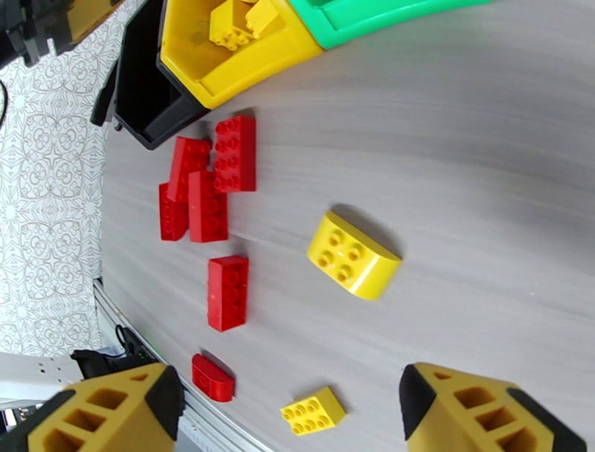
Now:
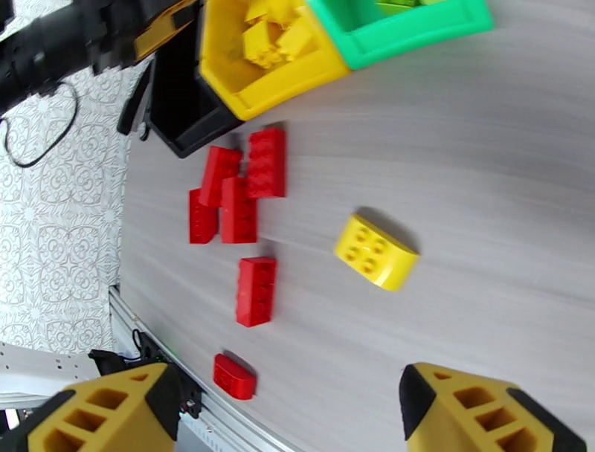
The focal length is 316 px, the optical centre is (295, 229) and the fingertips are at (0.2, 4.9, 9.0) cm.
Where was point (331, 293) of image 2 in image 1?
[306, 297]
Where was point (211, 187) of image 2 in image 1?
[179, 182]
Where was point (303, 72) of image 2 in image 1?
[270, 53]
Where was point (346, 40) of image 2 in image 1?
[317, 15]
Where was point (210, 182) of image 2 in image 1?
[178, 176]
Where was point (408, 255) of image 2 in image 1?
[388, 261]
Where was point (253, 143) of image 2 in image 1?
[220, 133]
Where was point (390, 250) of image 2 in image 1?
[367, 255]
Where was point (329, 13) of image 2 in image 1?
out of view
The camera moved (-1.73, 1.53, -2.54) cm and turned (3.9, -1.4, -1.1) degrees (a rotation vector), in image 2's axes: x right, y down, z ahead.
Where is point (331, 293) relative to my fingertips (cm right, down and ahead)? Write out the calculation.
In image 1: (306, 297)
Lens distortion: small
Without the rotation = (306, 297) rotated by (-3.9, 1.4, 1.1) degrees = (312, 320)
Parallax in y = 320 - 293 = 27 px
Pixels from centre = 320 - 229 = 91 px
Depth = (focal length × move down - pixels from centre × move ahead) / parallax = (316 × 1.53 - 91 × (-2.54)) / 27 = (483.48 - (-231.14)) / 27 = 714.62 / 27 = 26.5 cm
Right of the camera = (x - centre x) × depth / focal length = (331 - 295) × 26.5 / 316 = 3.0 cm
Down from the camera = (y - centre y) × depth / focal length = (293 - 229) × 26.5 / 316 = 5.4 cm
Offset = (right, down, depth) - fingertips = (3.0, 5.4, 26.5) - (0.2, 4.9, 9.0) = (2.8, 0.5, 17.5) cm
Between the fingers? no
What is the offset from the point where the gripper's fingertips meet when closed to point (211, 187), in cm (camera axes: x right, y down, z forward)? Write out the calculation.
In image 1: (179, 182)
Lens distortion: too large to triangulate
Estimated depth ≈ 31.6 cm
Right of the camera ≈ -8.7 cm
Down from the camera ≈ -4.3 cm
Offset = (right, down, depth) - fingertips = (-8.7, -4.3, 31.6) - (0.2, 4.9, 9.0) = (-8.9, -9.2, 22.6) cm
Between the fingers? no
